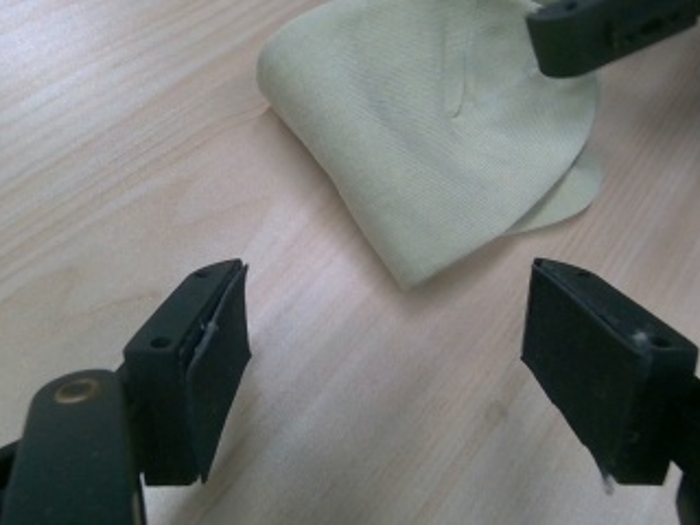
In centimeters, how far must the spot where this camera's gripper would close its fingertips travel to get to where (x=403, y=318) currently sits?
2.2

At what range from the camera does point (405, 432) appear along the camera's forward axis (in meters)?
0.119

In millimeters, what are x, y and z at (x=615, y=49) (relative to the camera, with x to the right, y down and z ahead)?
(70, -56, 126)

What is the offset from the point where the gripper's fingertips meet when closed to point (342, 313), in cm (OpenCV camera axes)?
(-1.0, 0.7, 1.7)

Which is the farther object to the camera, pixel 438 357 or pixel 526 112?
pixel 526 112

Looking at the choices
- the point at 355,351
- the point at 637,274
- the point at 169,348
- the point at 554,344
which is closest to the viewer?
the point at 169,348

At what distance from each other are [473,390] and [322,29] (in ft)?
0.348

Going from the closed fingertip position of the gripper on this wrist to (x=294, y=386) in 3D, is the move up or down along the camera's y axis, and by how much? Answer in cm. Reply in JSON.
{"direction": "down", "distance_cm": 2.4}

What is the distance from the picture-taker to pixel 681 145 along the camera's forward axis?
17.9cm

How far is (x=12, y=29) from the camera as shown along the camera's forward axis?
157 millimetres

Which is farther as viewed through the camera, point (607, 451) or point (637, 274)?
point (637, 274)

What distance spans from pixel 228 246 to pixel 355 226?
0.038 meters

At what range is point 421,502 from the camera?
0.369ft

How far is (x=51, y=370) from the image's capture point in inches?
4.46

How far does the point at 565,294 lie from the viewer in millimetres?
84

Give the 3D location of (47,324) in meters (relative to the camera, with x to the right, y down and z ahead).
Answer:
(-0.076, 0.016, 0.118)

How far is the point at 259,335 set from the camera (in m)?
0.124

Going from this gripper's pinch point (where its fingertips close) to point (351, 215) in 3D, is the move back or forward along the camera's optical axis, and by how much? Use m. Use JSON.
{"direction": "forward", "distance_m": 0.031}

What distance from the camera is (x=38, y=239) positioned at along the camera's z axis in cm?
12.7

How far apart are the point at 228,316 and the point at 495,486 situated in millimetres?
80

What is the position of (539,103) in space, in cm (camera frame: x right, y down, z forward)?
(6.0, -5.1, 15.2)

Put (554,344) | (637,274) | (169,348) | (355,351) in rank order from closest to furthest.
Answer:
(169,348), (554,344), (355,351), (637,274)

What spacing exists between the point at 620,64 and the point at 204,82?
0.541 feet

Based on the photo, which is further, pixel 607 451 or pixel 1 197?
pixel 1 197

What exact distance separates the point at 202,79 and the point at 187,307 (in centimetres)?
11.0

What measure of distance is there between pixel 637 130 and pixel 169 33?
0.576 ft

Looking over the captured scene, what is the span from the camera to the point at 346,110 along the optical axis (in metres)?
0.127
